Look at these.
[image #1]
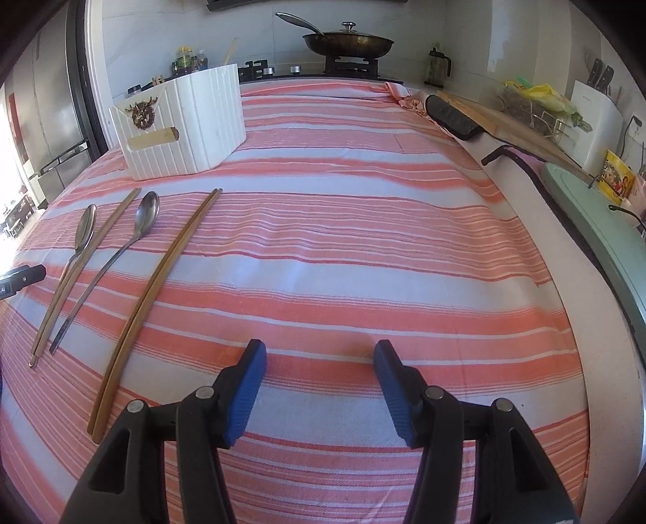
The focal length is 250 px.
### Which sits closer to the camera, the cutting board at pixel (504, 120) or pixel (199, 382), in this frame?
pixel (199, 382)

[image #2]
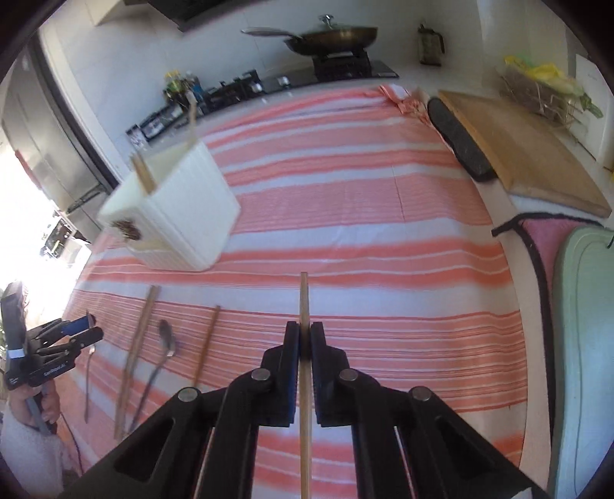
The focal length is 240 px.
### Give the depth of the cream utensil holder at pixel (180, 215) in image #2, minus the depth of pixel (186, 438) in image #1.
0.168 metres

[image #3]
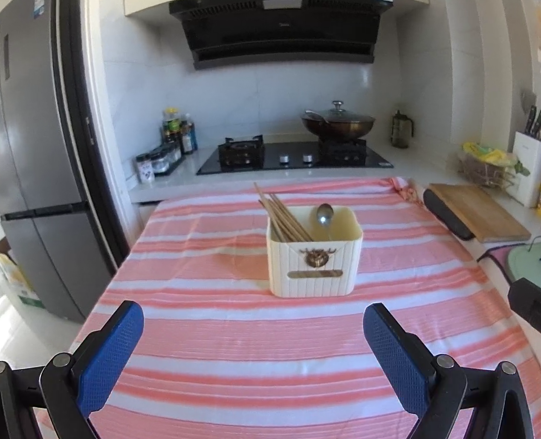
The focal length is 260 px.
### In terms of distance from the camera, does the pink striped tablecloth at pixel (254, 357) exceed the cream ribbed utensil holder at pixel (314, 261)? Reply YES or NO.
NO

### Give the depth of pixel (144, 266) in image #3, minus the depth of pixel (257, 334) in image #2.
0.344 metres

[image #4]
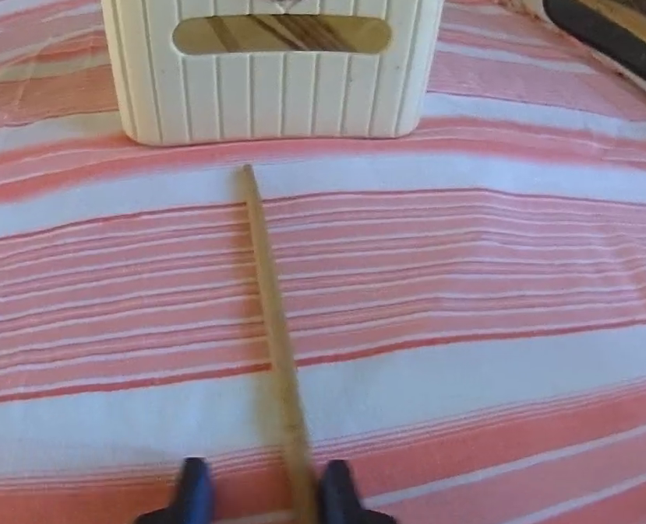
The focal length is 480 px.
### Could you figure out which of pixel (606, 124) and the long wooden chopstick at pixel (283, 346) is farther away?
pixel (606, 124)

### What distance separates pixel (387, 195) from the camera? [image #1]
0.205 metres

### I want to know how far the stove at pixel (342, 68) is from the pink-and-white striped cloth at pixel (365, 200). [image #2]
0.601 metres

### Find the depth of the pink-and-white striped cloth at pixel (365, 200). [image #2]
0.270 metres

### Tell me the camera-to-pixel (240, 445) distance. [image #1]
0.090 metres

